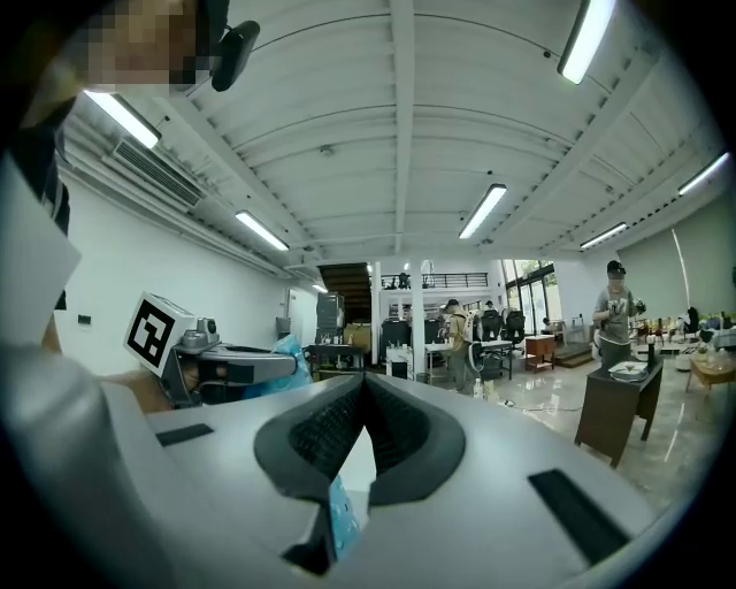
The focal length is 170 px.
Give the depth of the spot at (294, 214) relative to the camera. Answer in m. around 2.434 meters
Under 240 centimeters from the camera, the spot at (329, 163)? yes
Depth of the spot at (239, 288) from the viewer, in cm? around 315.5 centimeters
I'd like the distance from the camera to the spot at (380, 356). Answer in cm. around 358.0 centimeters
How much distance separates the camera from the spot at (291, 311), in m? around 4.946 meters
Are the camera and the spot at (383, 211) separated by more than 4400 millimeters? no
